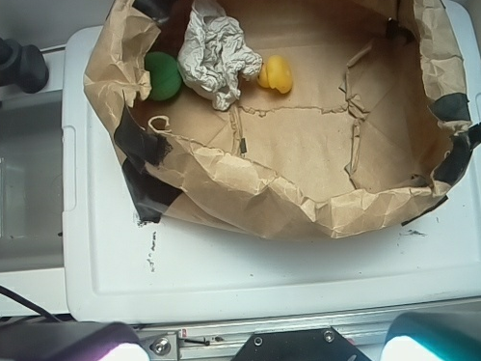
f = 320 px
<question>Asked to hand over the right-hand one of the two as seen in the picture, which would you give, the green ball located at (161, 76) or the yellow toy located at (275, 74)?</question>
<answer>The yellow toy.</answer>
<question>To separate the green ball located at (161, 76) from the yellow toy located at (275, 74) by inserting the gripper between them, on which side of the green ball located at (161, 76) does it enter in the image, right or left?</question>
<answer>Right.</answer>
